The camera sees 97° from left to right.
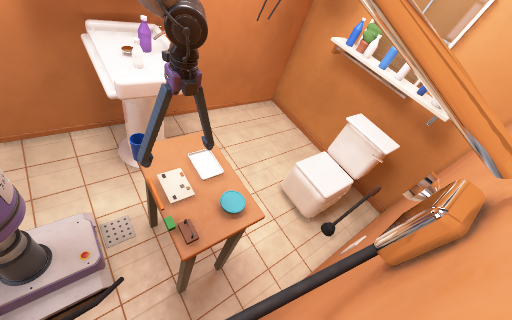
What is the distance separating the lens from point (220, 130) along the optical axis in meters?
2.53

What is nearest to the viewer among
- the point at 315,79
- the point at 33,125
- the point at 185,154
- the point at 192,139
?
the point at 185,154

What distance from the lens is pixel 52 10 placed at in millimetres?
1351

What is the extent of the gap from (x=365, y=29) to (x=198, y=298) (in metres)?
2.55

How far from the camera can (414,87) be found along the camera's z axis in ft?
5.83

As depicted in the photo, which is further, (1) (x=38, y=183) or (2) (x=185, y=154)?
(1) (x=38, y=183)

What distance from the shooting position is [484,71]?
1.55 meters

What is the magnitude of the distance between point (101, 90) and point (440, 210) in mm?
2241

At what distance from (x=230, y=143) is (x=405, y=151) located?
5.528 ft

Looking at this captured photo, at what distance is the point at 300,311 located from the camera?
0.72 metres

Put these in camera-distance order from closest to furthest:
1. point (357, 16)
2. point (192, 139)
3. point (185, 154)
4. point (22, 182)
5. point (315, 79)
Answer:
point (185, 154) < point (192, 139) < point (22, 182) < point (357, 16) < point (315, 79)

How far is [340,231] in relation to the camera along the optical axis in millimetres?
2114

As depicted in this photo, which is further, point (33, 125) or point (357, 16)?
point (357, 16)

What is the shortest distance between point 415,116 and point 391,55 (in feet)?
1.87

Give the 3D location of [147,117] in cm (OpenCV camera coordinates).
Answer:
(-78.6, -30.8, 164.3)

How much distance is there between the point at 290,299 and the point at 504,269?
30.7 centimetres

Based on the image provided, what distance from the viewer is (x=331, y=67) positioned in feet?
7.94

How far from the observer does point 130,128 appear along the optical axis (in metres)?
1.70

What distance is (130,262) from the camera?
4.788 feet

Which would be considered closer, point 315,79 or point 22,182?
point 22,182

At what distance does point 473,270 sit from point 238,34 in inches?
93.29

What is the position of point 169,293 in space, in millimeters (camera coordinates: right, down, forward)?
(-539, 833, 1414)

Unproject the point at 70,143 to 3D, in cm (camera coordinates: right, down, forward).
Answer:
(-153.8, -13.7, 187.9)
